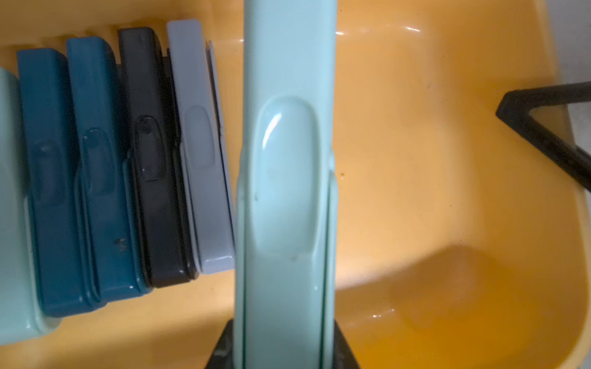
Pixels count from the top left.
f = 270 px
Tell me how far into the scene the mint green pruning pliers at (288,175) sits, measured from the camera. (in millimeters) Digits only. 65
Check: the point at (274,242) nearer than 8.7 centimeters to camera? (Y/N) Y
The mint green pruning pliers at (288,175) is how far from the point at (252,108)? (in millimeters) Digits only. 17
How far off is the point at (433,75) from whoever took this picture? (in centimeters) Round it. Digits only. 22
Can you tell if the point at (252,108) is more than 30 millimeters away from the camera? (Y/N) Y
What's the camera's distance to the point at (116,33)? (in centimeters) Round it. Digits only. 15
